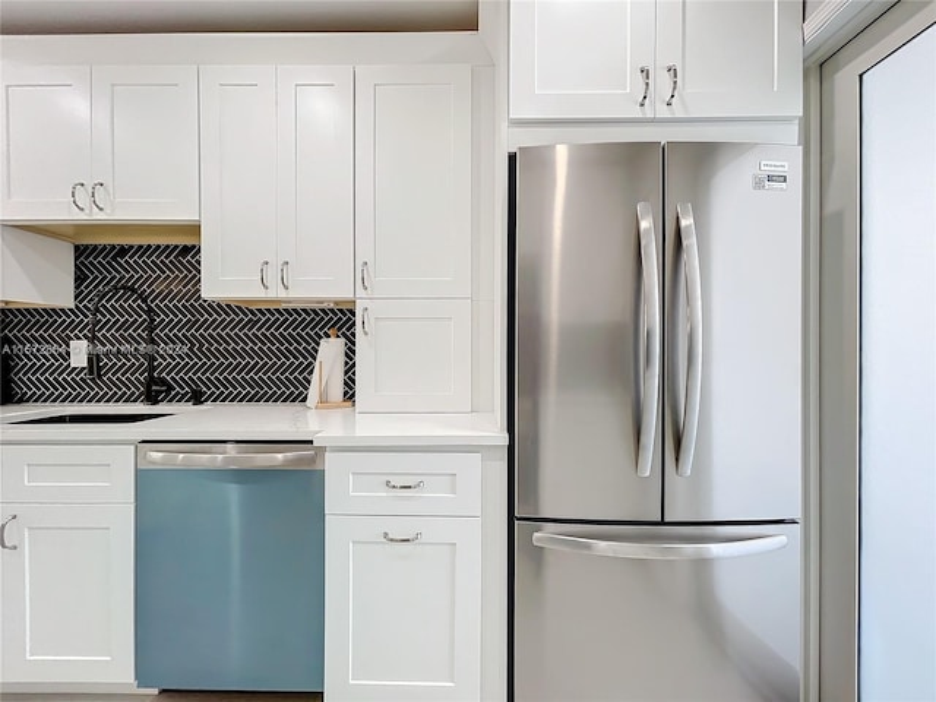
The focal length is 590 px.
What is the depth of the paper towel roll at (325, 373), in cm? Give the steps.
Edge pixels: (333, 328), (330, 404)
Physical size: about 31.9 cm
Size in the image = sqrt((333 - 330)^2 + (404 - 328)^2) = 76 px
Distance from the camera = focal length * physical size / size in the image = 590 * 31.9 / 76 = 247.6 cm
